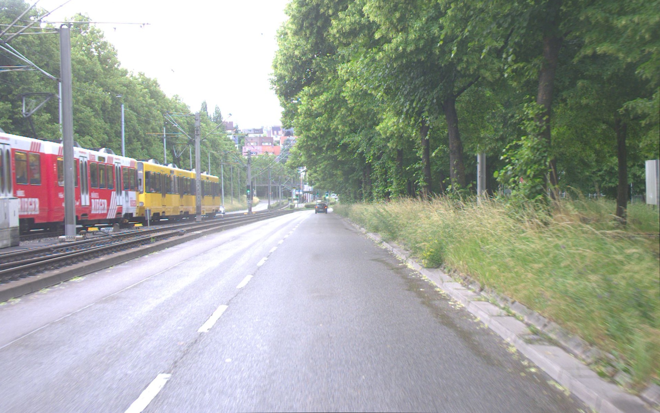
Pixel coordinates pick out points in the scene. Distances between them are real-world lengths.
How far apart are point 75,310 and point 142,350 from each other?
12.5 feet

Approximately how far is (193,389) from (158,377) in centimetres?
56

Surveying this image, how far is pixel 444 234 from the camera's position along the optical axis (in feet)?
77.0

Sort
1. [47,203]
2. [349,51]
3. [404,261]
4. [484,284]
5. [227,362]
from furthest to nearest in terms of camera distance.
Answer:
[47,203] > [349,51] > [404,261] > [484,284] > [227,362]

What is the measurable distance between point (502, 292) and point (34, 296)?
22.1 ft

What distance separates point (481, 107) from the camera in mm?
41639

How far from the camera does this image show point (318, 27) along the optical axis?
28962mm

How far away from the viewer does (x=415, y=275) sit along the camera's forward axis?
21.0 m

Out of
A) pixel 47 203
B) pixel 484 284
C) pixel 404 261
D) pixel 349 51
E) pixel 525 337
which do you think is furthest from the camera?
pixel 47 203

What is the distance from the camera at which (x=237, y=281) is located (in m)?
20.1

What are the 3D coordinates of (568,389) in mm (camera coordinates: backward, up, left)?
(-9089, -1429, -1858)

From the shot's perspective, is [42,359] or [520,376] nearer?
[520,376]

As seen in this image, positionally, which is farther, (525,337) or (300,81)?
(300,81)

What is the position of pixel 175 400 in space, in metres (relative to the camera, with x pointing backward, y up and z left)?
(-8.54, -1.42, 1.10)

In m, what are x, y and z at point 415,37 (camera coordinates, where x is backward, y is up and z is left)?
(-25.94, 3.61, -1.93)

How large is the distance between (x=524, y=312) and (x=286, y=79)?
87.2 feet

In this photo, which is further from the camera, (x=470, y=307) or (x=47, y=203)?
(x=47, y=203)

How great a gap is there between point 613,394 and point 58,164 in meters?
37.2

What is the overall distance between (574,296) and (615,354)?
1.75m

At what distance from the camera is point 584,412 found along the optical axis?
325 inches

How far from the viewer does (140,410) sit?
8.12 metres

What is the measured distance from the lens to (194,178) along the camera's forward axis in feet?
258

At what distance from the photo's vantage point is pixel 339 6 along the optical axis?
89.2 ft
